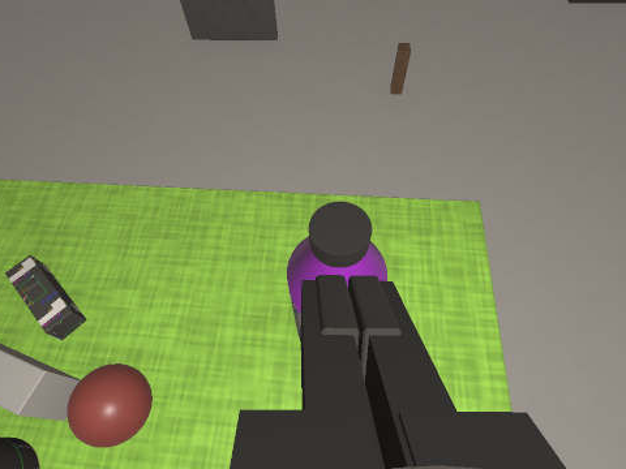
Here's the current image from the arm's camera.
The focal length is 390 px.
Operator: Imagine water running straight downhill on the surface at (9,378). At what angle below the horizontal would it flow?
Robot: around 0 degrees
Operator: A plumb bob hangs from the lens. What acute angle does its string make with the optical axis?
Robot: around 29 degrees
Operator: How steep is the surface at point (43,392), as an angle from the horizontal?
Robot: around 90 degrees
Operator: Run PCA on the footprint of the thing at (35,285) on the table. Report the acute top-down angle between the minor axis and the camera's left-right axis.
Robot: around 45 degrees
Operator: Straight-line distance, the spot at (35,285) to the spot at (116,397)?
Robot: around 14.6 centimetres
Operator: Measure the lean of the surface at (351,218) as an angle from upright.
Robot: around 90 degrees
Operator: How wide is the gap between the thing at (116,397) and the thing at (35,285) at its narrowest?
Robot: around 6.0 centimetres
